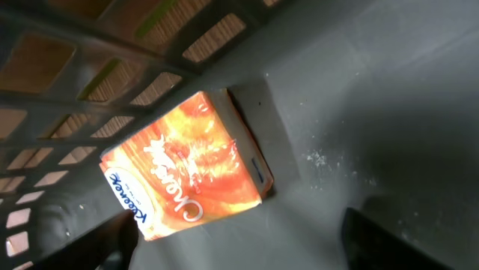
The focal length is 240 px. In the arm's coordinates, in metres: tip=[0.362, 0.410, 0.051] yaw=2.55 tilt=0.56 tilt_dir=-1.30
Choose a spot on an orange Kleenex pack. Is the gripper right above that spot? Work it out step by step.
Orange Kleenex pack: pixel (184, 165)
Spot straight below the gripper: (263, 197)
Error right in the image ≈ -0.020 m
Error up in the image ≈ 0.021 m
Image right, in the arm's axes = (cos(yaw), sin(yaw)) = (cos(2.55), sin(2.55)) = (-0.830, 0.558)
Image up, in the arm's axes = (-sin(yaw), cos(yaw)) = (-0.558, -0.830)
Move = error right × image right + error up × image up = -0.020 × (-0.830, 0.558) + 0.021 × (-0.558, -0.830) = (0.005, -0.029) m
Target = tip + move = (0.362, 0.410) + (0.005, -0.029) = (0.367, 0.381) m
Length of the move = √(0.005² + (-0.029)²) = 0.029 m
Lined up (within 0.02 m)? 0.029 ≥ 0.02, so no
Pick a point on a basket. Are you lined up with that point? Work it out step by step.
Basket: pixel (389, 89)
Spot straight below the gripper: (263, 197)
Error right in the image ≈ 0.052 m
Error up in the image ≈ 0.052 m
Image right, in the arm's axes = (cos(yaw), sin(yaw)) = (cos(2.55), sin(2.55)) = (-0.830, 0.558)
Image up, in the arm's axes = (-sin(yaw), cos(yaw)) = (-0.558, -0.830)
Move = error right × image right + error up × image up = 0.052 × (-0.830, 0.558) + 0.052 × (-0.558, -0.830) = (-0.072, -0.014) m
Target = tip + move = (0.362, 0.410) + (-0.072, -0.014) = (0.290, 0.396) m
Length of the move = √((-0.072)² + (-0.014)²) = 0.073 m
Lined up (within 0.02 m)? 0.073 ≥ 0.02, so no
